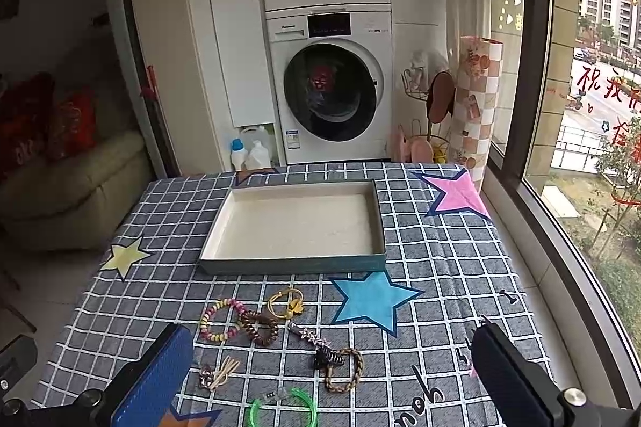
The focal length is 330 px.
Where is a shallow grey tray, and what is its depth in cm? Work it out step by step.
Position in the image: (319, 226)
Edge pixels: (209, 232), (381, 225)
Size in pixels = √((381 − 209)² + (232 − 225)²) = 172 px
Real size ≈ 30.4 cm
Distance from the camera = focal length × real size / size in pixels = 330 × 30.4 / 172 = 58.3 cm
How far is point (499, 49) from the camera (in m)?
0.95
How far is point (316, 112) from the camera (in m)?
1.57
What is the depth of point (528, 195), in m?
1.23
